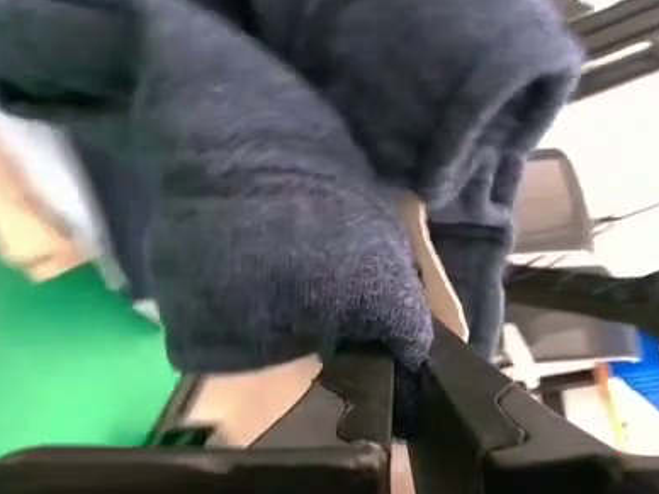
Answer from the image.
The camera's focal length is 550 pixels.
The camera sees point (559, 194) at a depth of one hundred twenty-nine centimetres.
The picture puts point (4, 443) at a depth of twenty-seven centimetres.
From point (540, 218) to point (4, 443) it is one hundred seventeen centimetres.
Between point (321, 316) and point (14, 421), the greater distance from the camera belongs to point (14, 421).
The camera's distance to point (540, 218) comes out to one hundred twenty-three centimetres.
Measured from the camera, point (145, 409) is thirty-five centimetres away.
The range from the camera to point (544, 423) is six centimetres.
